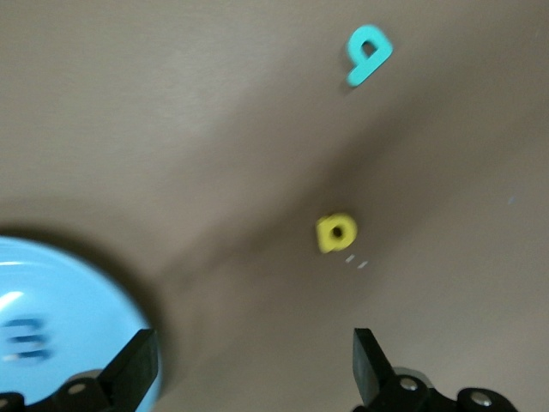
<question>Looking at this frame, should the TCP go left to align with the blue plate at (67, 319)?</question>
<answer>Yes.</answer>
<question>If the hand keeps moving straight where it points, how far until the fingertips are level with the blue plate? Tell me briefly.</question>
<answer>I'd say 76 millimeters.</answer>
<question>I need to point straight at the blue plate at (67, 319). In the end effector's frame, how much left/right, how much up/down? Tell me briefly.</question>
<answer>Move 144 millimeters left and 26 millimeters down.</answer>
